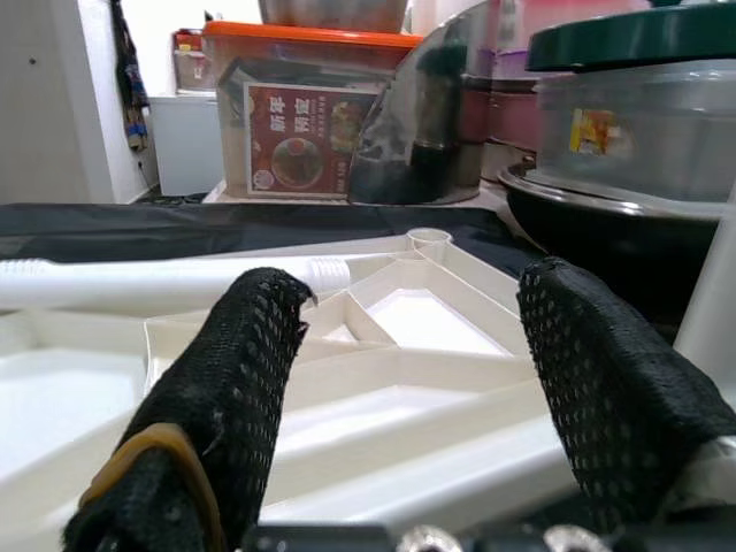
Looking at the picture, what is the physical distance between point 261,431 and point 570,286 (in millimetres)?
58

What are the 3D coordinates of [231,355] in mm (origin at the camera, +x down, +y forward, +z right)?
(12, 66, -20)

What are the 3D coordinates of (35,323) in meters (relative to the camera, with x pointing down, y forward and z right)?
(0.040, 0.344, -0.249)

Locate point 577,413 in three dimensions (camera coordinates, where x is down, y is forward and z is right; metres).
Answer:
(0.023, 0.074, 0.034)

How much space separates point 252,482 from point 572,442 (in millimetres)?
52

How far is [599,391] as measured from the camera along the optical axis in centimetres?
6.8

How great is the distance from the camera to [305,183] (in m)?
0.843

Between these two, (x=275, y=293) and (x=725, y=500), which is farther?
(x=275, y=293)

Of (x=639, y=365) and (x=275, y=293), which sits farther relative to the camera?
(x=275, y=293)

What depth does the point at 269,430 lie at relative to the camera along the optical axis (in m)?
0.075

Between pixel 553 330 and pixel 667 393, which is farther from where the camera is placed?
pixel 553 330

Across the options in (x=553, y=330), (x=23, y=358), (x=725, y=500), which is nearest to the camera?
(x=725, y=500)

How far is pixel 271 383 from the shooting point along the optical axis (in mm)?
77

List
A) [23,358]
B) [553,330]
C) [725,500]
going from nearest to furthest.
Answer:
[725,500]
[553,330]
[23,358]

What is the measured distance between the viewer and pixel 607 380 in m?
0.066

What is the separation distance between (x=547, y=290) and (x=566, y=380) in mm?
17

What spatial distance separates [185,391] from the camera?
60mm

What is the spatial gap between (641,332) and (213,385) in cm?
6.2

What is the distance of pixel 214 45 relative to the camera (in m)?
0.772

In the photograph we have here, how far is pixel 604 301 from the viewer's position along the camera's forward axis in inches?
2.94

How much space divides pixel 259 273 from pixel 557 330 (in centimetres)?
5.6

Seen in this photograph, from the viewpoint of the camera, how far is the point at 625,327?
0.225 feet
